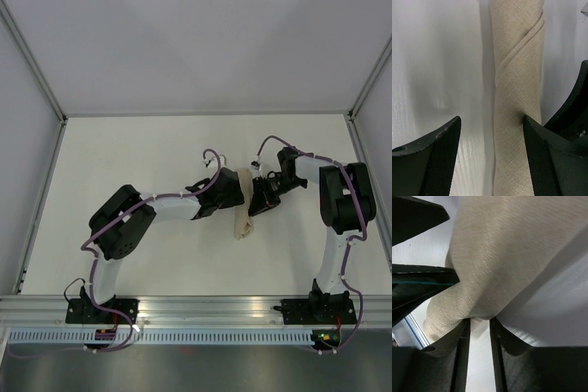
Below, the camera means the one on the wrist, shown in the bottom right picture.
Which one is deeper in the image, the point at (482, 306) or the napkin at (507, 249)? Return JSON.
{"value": "point at (482, 306)"}
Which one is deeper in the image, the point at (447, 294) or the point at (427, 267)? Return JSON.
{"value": "point at (447, 294)"}
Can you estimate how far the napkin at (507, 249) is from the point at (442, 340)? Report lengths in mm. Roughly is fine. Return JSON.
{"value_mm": 58}
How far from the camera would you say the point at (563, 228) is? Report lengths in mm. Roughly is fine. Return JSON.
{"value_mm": 69}
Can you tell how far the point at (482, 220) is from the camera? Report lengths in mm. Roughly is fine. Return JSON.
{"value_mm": 76}
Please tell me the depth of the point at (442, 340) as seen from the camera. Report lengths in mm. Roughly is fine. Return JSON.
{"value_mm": 85}
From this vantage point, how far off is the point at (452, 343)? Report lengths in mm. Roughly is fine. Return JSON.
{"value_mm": 81}
